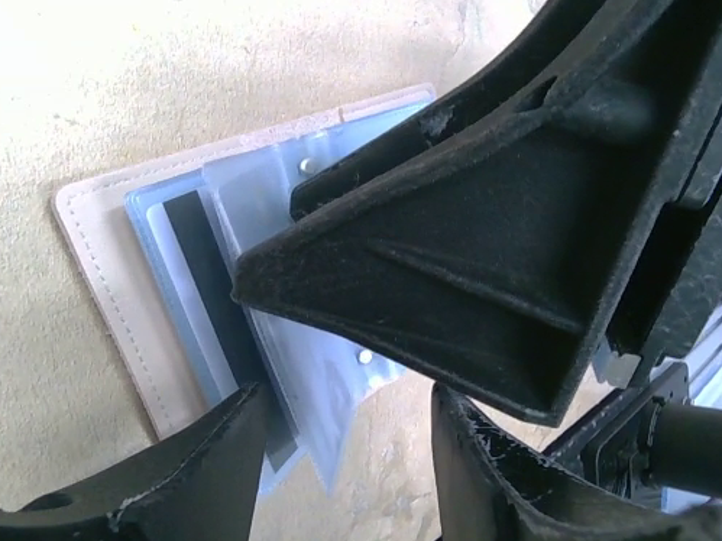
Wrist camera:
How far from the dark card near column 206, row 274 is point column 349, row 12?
About 4.5 in
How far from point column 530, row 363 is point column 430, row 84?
About 6.4 in
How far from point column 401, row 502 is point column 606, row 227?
About 6.7 in
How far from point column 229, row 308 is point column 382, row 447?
About 3.7 in
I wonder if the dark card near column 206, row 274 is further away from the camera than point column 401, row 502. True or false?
False
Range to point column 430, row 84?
About 9.7 in
